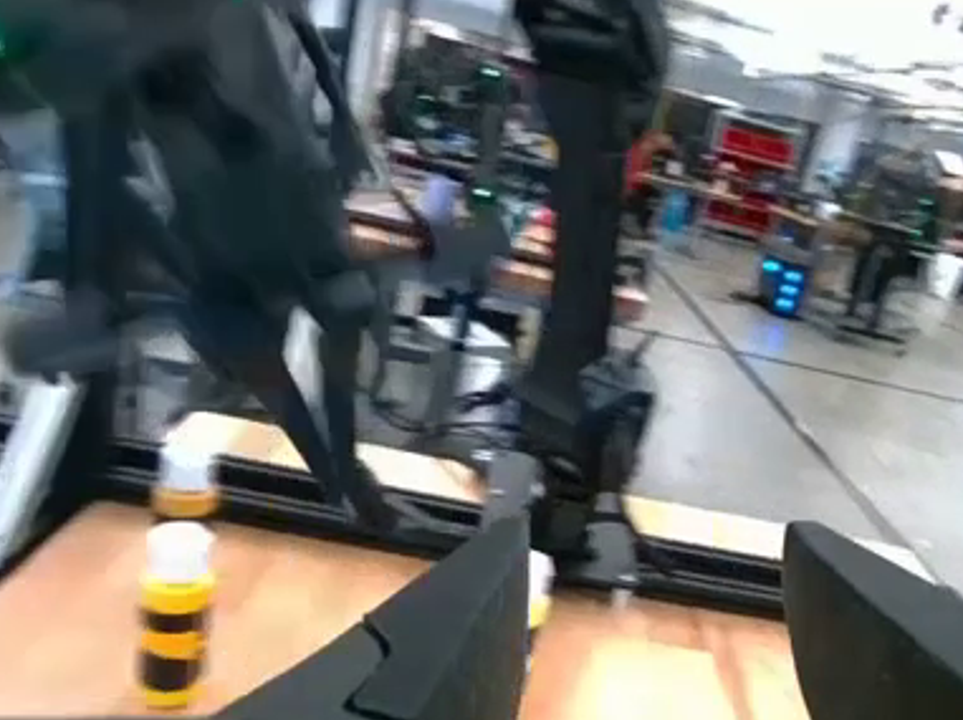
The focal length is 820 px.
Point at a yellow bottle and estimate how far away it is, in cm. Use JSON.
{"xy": [178, 582], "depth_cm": 41.7}
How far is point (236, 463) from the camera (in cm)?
67.2
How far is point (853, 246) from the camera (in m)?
5.645
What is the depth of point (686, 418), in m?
3.756
